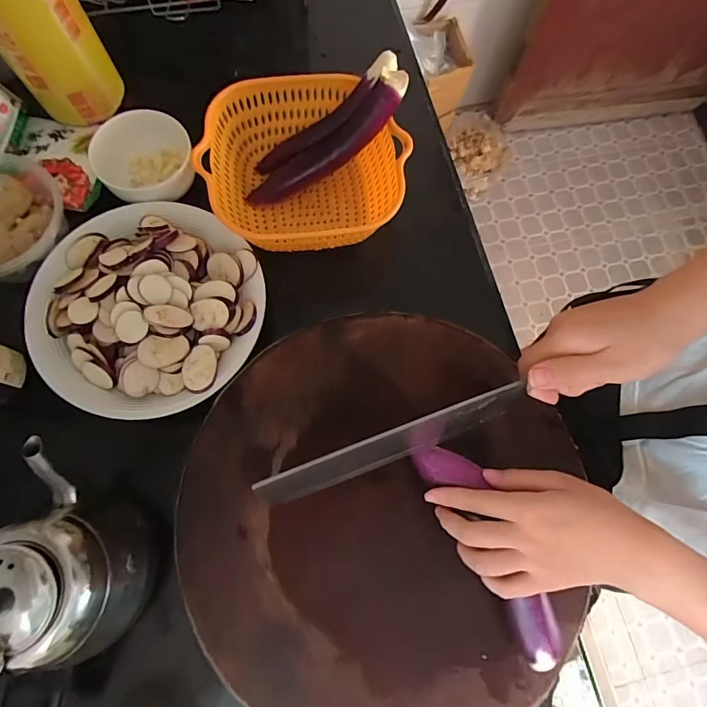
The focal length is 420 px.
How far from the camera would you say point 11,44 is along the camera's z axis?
405 millimetres

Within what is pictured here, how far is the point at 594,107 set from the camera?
142.1 centimetres

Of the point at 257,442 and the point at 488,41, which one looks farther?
the point at 488,41

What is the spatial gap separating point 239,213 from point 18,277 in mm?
231

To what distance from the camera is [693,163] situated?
146.7 centimetres

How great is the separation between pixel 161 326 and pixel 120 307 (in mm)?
41

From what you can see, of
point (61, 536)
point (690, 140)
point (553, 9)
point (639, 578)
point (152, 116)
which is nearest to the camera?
point (639, 578)

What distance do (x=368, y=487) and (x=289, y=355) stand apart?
0.471ft

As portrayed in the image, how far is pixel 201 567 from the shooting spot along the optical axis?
1.146ft

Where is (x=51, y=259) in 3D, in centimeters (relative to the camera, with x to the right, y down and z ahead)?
(-30.1, -9.3, 41.9)

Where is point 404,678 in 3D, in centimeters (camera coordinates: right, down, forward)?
(4.1, 26.0, 33.6)

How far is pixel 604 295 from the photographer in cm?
58.2

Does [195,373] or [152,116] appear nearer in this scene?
[195,373]

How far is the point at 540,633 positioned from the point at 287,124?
0.553 meters

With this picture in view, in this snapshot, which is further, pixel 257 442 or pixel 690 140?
pixel 690 140

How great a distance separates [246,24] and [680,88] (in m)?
1.544

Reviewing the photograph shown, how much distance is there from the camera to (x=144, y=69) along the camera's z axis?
1.941 feet

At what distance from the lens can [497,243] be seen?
4.442 ft

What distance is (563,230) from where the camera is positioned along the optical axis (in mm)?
1375

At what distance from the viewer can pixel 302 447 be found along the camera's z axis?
1.285 ft

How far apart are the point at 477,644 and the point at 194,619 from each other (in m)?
0.233

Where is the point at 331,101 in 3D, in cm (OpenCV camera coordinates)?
(-2.5, -28.5, 47.5)

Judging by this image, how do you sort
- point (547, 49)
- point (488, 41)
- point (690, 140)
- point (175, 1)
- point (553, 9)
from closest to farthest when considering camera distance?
point (175, 1), point (553, 9), point (547, 49), point (488, 41), point (690, 140)
